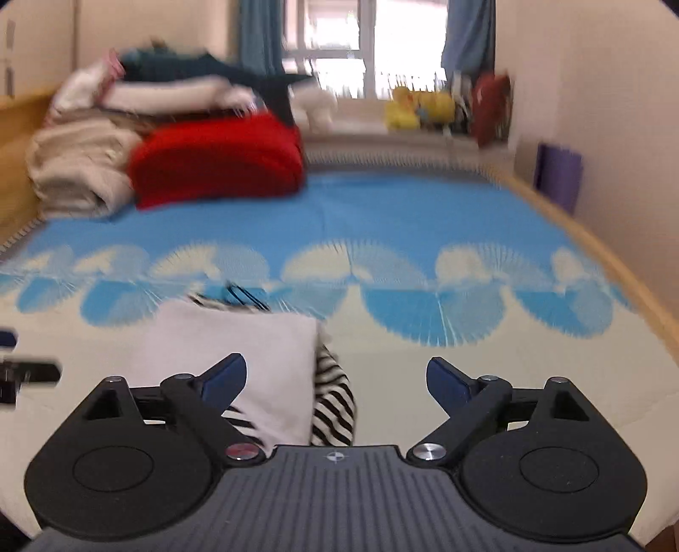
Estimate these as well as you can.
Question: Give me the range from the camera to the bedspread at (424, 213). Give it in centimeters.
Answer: Around 87.4 cm.

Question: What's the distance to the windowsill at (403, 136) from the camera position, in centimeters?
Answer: Maybe 132.6 cm.

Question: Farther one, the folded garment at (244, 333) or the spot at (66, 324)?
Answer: The spot at (66, 324) lies farther out.

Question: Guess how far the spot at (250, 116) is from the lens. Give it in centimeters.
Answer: The spot at (250, 116) sits about 95.3 cm away.

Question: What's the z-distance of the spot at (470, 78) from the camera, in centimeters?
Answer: 148.5 cm or so.

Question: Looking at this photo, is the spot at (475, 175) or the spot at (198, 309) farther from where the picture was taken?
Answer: That's the spot at (475, 175).

